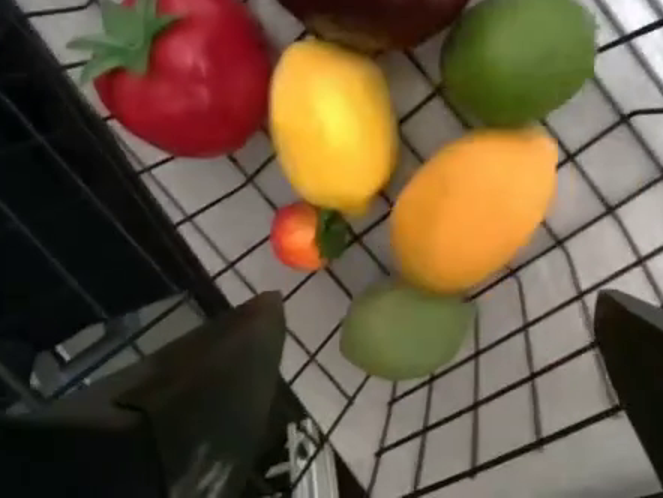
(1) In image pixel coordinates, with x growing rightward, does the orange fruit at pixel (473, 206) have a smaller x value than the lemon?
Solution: no
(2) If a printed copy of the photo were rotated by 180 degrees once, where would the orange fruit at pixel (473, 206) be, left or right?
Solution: left
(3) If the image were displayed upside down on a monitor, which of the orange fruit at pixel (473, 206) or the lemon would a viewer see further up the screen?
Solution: the orange fruit
